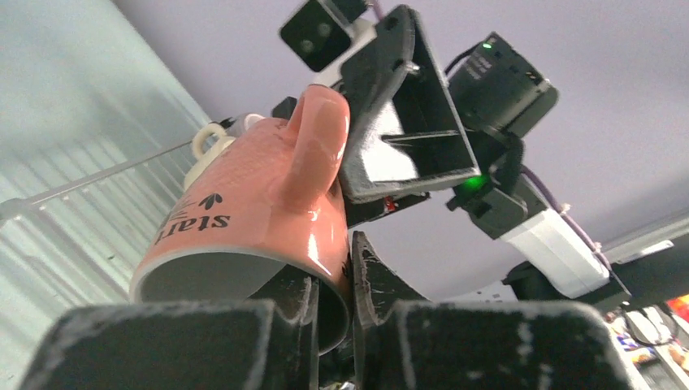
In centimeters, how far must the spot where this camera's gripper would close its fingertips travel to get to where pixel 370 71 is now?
10.5

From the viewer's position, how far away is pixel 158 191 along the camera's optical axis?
20.06 inches

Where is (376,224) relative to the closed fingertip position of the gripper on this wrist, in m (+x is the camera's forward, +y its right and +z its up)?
(0.649, 0.071, -0.047)

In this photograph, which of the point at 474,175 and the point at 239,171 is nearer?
the point at 239,171

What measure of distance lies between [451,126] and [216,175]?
4.61 inches

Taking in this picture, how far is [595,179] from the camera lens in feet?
2.301

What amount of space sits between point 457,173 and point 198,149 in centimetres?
45.4

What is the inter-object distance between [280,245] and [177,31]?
0.769 m

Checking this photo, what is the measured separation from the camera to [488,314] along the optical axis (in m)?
0.034

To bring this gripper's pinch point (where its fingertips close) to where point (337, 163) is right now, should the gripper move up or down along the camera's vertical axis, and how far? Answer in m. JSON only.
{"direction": "up", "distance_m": 0.027}

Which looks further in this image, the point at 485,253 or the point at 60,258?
the point at 485,253

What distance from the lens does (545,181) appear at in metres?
0.717

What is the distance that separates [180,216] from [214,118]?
0.718 meters

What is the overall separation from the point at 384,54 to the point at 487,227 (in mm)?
190

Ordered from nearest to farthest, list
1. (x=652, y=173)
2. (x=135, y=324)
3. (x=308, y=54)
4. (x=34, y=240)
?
(x=135, y=324) → (x=308, y=54) → (x=34, y=240) → (x=652, y=173)

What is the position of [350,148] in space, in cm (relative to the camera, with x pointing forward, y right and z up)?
(13.2, 0.2, 1.8)

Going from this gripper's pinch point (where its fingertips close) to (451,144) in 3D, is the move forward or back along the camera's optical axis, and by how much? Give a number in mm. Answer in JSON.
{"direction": "forward", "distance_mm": 25}

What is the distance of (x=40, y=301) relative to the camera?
329 mm

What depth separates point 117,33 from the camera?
0.617m

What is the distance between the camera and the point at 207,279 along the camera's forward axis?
13.2 cm

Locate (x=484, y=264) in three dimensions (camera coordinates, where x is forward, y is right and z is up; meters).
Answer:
(0.801, 0.318, -0.157)

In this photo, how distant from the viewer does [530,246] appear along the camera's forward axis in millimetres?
357

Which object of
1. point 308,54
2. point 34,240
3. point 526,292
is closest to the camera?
point 308,54

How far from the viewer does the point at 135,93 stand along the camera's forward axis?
575mm

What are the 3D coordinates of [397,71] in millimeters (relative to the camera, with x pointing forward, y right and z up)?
(165, 24, 60)

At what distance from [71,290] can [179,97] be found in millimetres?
425

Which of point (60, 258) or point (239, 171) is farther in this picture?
point (60, 258)
